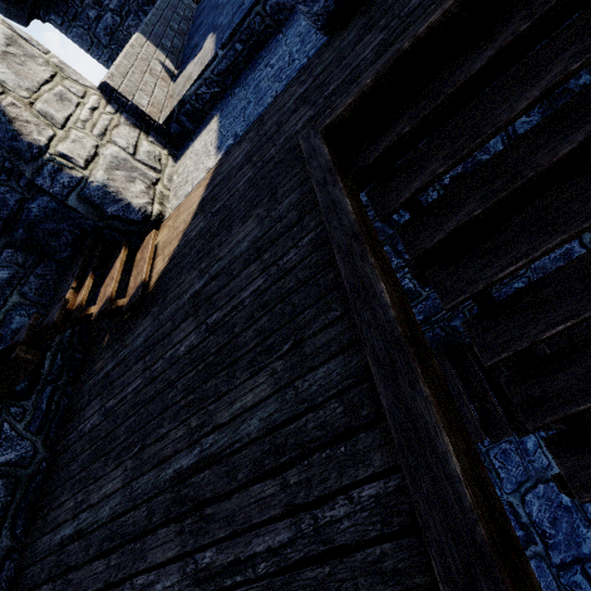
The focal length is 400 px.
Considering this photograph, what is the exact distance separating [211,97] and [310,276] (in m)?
4.98

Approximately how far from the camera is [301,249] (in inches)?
99.4

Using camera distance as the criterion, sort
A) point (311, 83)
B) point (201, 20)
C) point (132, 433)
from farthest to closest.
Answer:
point (201, 20), point (311, 83), point (132, 433)

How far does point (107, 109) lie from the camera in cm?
560

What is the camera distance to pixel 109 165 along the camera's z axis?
16.0ft

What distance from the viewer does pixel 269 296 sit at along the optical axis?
99.6 inches

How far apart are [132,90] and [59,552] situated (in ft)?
20.3

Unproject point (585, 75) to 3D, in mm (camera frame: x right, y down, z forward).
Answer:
(2911, -2232, 4316)

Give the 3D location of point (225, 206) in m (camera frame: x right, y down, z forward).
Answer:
(-0.69, -0.86, 3.81)

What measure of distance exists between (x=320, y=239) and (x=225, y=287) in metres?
0.94

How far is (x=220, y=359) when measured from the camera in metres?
2.59

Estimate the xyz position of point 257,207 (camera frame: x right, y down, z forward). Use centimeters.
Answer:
(-32, -73, 328)

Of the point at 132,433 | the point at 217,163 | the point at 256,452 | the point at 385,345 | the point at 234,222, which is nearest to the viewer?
the point at 385,345

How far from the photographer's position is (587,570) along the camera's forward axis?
8.30 m

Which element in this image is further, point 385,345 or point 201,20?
point 201,20

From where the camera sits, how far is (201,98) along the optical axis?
239 inches

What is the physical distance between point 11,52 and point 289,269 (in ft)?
16.5

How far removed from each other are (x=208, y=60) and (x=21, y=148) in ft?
9.90

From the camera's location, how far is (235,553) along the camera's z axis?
1762 millimetres

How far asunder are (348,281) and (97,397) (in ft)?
10.2

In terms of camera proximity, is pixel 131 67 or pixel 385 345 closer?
pixel 385 345

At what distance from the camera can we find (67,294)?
4.29 metres

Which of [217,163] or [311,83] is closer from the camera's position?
[311,83]
